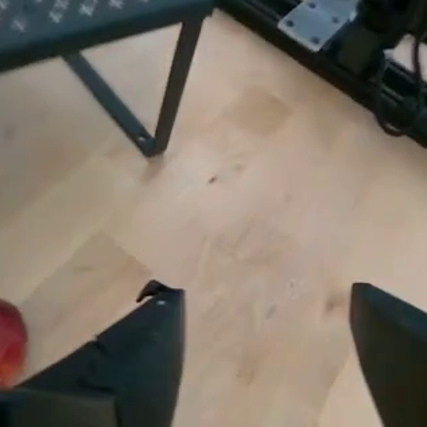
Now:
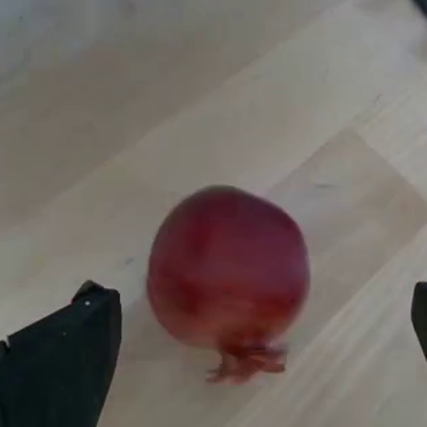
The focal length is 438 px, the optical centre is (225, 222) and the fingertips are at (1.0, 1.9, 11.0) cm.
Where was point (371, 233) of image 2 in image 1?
[115, 291]
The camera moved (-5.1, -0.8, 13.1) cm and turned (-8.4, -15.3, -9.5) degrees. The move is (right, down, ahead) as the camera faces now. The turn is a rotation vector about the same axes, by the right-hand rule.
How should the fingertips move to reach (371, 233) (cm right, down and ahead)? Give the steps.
In image 1: (115, 291)
Lens distortion: small
Corrected for the turn = (115, 291) rotated by (8.4, 15.3, 9.5) degrees = (230, 216)
Disparity in x = 230 − 371 = -141 px
Pixels from centre = 230 − 225 = 5 px
Depth = (focal length × move right − pixels from centre × move ahead) / disparity = (438 × (-5.1) − 5 × 13.1) / (-141) = (-2233.8 − 65.5) / (-141) = -2299.3 / (-141) = 16.3 cm
Right of the camera = (x − centre x) × depth / focal length = (371 − 225) × 16.3 / 438 = 5.4 cm
Down from the camera = (y − centre y) × depth / focal length = (233 − 222) × 16.3 / 438 = 0.4 cm
Offset = (right, down, depth) − fingertips = (5.4, 0.4, 16.3) − (1.0, 1.9, 11.0) = (4.4, -1.5, 5.3) cm
Between the fingers? no
